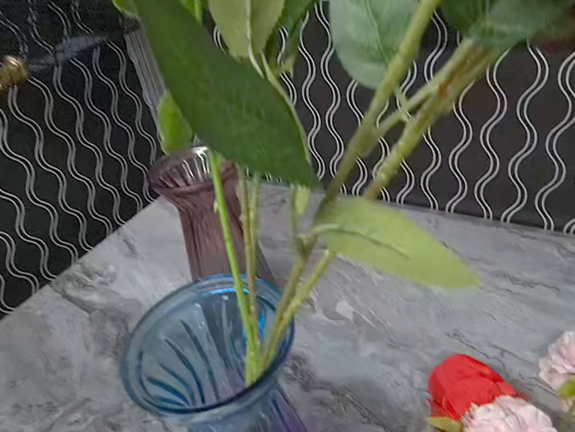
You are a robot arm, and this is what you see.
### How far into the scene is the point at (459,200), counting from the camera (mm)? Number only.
698

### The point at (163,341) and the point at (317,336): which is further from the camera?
point at (317,336)

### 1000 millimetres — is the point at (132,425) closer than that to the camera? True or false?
True

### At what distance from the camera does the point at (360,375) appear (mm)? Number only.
484

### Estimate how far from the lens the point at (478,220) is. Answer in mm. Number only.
677

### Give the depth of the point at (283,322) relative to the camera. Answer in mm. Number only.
236

